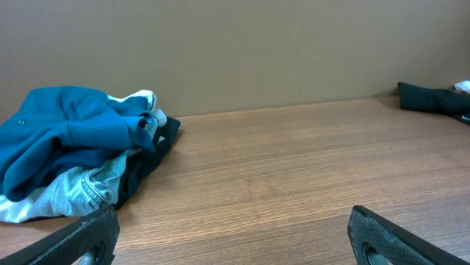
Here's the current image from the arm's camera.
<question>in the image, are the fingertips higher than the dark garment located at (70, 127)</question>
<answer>no</answer>
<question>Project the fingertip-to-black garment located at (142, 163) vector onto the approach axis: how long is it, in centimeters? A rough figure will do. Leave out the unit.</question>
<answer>26</answer>
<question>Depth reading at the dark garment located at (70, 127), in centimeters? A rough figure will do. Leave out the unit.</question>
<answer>31</answer>
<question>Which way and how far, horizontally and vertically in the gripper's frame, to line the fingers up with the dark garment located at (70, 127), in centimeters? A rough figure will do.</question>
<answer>21 left and 6 down</answer>
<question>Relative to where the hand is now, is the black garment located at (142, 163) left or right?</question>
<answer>left</answer>
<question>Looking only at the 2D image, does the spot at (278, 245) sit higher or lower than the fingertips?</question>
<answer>lower</answer>
